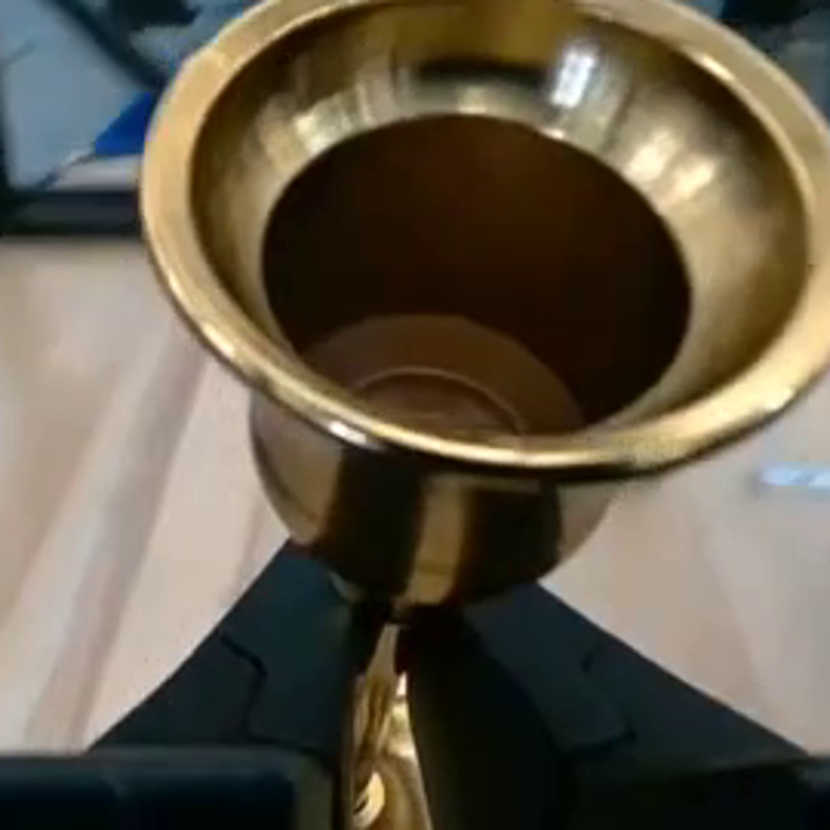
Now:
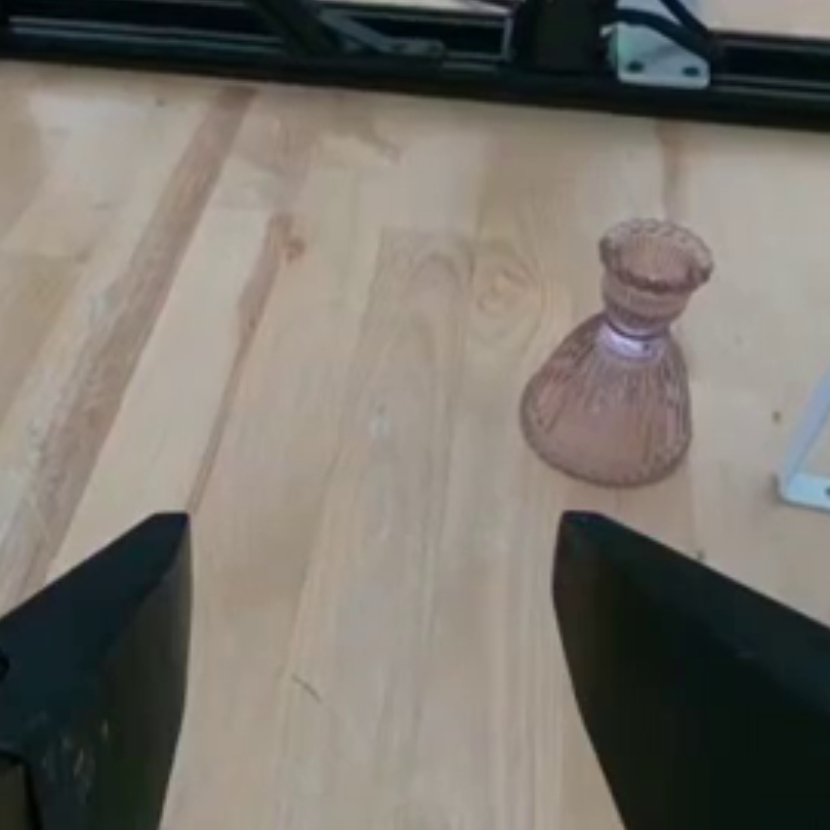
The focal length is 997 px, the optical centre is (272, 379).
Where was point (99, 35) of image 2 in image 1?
[104, 214]
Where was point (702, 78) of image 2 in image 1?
hidden
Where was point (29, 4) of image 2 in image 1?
[38, 197]
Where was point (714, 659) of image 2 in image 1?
on the gripper
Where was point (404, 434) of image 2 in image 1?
hidden
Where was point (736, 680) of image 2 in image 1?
on the gripper
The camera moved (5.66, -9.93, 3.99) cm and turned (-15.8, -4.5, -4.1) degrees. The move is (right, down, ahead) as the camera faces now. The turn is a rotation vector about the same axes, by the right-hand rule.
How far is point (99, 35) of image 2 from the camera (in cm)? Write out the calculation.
In image 1: (104, 214)
Lens distortion: small
With the camera's turn undone = (104, 214) rotated by (15.8, 4.5, 4.1) degrees = (196, -97)
Shift in y = -97 - 35 = -132 px
Pixels from centre = -97 - 379 = -476 px
Depth = (focal length · move down - pixels from centre · move ahead) / shift = (997 · (-9.93) - (-476) · 3.99) / (-132) = (-9900.21 - (-1899.24)) / (-132) = -8000.97 / (-132) = 60.6 cm
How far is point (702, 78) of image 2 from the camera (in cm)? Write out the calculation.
In image 1: hidden, so can't triangulate
Estimated depth ≈ 55.2 cm
